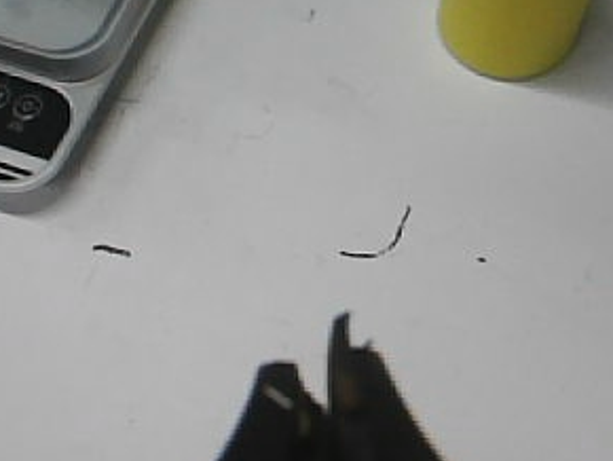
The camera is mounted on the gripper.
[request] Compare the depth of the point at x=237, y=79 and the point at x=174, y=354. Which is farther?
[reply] Ranking the point at x=237, y=79 and the point at x=174, y=354 by depth, the farther comes out as the point at x=237, y=79.
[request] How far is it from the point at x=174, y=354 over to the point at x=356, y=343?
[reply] Between the point at x=174, y=354 and the point at x=356, y=343, the distance is 0.069 metres.
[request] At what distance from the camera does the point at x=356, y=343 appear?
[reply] Measured from the camera, the point at x=356, y=343 is 0.402 metres away.
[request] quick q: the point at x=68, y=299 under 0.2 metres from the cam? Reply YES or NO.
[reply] NO.
